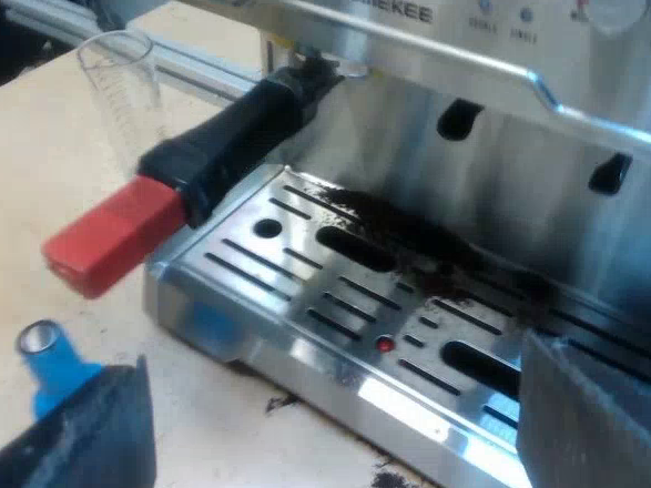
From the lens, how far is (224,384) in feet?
1.374

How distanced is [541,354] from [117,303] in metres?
0.406

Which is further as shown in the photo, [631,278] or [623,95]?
[631,278]

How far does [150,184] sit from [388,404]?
169 millimetres

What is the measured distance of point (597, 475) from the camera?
8.8 centimetres

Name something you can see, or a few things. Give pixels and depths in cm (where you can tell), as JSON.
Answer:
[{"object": "blue tamper", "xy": [53, 369], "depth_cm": 36.0}, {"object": "measuring glass", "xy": [123, 81]}, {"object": "drip tray", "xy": [292, 286], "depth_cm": 39.9}]

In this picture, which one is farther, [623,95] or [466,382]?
[466,382]

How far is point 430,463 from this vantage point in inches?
13.34

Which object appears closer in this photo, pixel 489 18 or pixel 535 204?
pixel 489 18

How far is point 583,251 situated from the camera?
0.375 meters

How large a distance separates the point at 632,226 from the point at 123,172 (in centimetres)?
39.7

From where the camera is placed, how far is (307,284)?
400mm

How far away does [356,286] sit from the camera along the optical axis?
39.8 centimetres

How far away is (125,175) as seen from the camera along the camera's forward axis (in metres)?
0.569

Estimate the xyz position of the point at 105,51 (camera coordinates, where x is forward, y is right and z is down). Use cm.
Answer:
(50.6, -16.1, -14.1)

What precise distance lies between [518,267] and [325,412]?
143 mm

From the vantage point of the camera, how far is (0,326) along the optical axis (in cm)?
45.5

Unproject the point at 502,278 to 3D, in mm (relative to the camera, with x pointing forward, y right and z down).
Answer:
(401, 105, 21)
